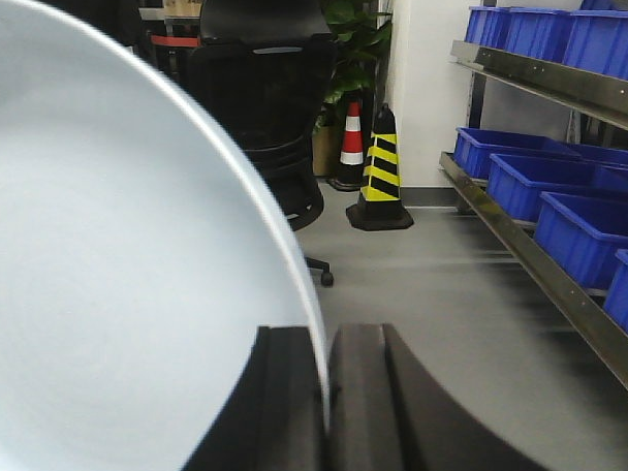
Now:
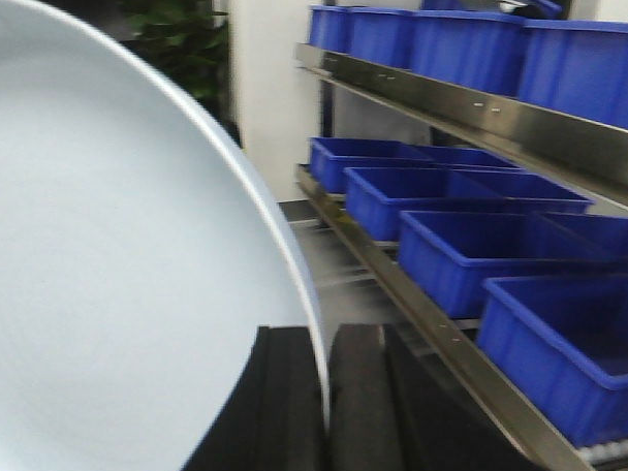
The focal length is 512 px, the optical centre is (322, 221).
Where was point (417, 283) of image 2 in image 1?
[551, 257]
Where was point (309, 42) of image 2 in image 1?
[466, 40]
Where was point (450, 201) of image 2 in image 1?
[594, 189]
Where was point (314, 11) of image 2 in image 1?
[473, 12]
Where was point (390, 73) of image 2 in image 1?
[542, 66]
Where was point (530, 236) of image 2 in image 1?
out of view
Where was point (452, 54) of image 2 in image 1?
[603, 47]
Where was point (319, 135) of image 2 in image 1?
[466, 126]
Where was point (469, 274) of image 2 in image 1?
[602, 248]
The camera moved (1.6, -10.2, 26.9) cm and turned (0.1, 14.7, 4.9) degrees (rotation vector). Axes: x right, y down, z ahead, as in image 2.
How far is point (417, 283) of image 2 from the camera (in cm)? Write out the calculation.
In image 1: (551, 257)
Lens distortion: small
Corrected for the turn = (551, 257) rotated by (-0.1, -14.7, -4.9) degrees = (409, 242)
Shift in y = 242 - 283 = -41 px
Pixels from centre = 242 - 221 = 21 px
Depth = (focal length * move down - pixels from centre * move ahead) / shift = (512 * (-10.2) - 21 * 26.9) / (-41) = (-5222.4 - 564.9) / (-41) = -5787.3 / (-41) = 141.2 cm
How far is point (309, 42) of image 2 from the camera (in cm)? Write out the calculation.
In image 1: (466, 40)
Lens distortion: small
Corrected for the turn = (466, 40) rotated by (-0.1, -14.7, -4.9) degrees = (316, 41)
Shift in x = 316 - 309 = 7 px, too small to triangulate
Depth by eye ~ 226.4 cm
